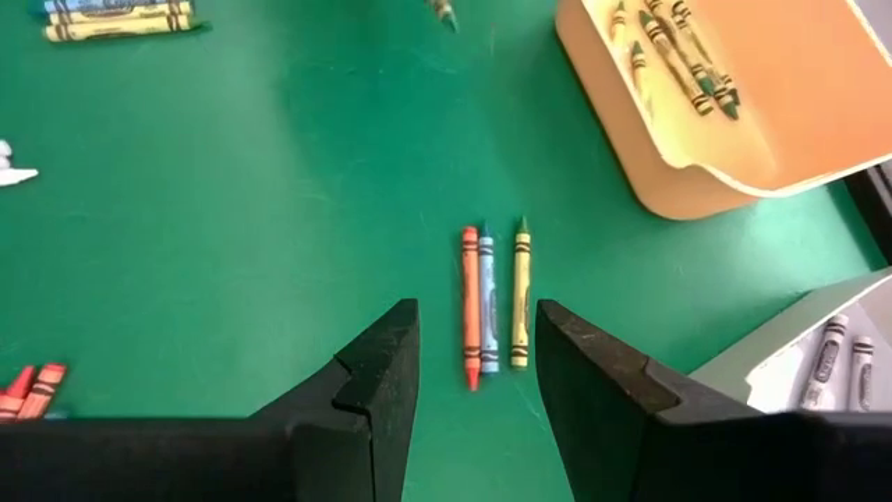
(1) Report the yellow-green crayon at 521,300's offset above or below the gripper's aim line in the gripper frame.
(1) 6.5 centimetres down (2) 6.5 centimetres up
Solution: (1) 6.5 centimetres down
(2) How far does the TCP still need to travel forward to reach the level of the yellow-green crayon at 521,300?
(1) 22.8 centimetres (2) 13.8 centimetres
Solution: (2) 13.8 centimetres
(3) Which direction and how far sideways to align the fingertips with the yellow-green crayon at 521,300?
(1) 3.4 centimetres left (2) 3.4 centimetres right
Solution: (2) 3.4 centimetres right
